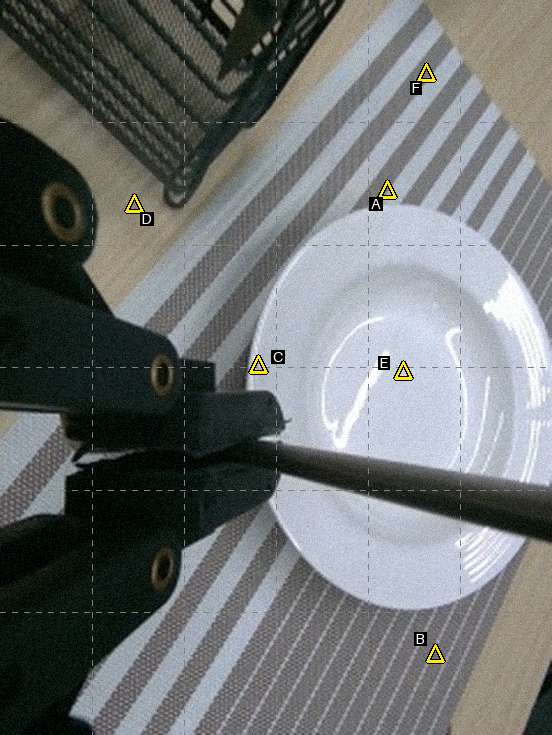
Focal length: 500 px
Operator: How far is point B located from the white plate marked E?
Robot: 172 mm.
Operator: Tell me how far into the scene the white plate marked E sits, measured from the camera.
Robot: 291 mm.
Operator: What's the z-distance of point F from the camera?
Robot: 337 mm.
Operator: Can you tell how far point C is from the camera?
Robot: 220 mm.
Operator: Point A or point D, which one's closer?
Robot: Point D.
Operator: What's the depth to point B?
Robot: 290 mm.
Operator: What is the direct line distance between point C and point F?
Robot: 249 mm.
